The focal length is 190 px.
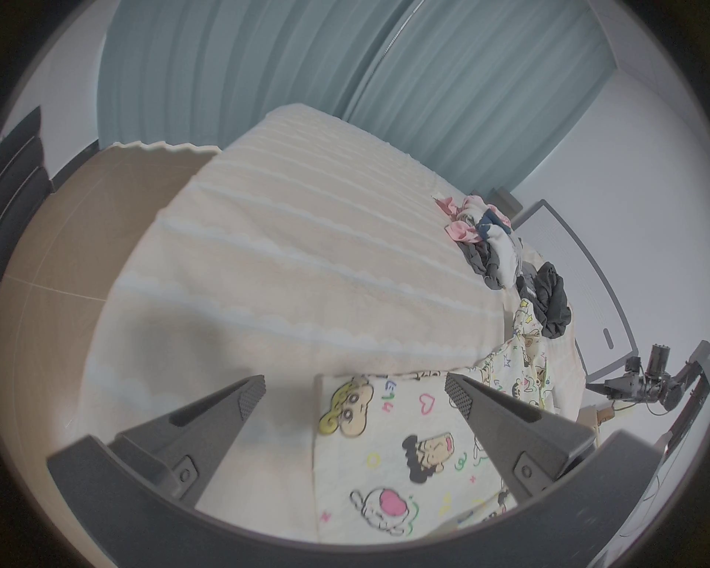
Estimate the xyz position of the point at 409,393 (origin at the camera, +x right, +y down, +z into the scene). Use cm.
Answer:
(5.1, 10.1, 15.8)

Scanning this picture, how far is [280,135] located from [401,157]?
24.13 inches

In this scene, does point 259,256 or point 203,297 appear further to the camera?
point 259,256

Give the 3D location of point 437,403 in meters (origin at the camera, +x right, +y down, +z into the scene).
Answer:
(0.084, 0.121, 0.165)

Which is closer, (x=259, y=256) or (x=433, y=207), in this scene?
(x=259, y=256)

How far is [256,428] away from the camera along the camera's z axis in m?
0.10

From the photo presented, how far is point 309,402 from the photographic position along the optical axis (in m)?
0.12

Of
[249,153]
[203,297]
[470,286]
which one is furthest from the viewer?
[470,286]

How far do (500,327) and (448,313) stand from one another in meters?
0.17

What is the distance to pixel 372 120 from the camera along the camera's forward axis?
915 millimetres

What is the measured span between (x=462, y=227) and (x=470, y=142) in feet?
3.94

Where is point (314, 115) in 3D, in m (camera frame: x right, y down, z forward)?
(-0.164, -0.697, 0.627)

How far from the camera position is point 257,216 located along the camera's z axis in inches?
7.95

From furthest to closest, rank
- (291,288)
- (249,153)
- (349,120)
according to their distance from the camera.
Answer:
(349,120), (249,153), (291,288)

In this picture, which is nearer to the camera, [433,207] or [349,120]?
[433,207]

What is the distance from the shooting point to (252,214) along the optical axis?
199mm

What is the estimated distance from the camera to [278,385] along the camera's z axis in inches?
4.74

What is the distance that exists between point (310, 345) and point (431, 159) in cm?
152.7

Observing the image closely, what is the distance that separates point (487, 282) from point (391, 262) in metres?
0.30

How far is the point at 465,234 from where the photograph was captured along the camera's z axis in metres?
0.44

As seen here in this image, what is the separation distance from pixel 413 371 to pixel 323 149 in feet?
1.62

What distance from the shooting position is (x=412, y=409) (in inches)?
5.93

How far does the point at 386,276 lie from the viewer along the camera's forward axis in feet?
0.79
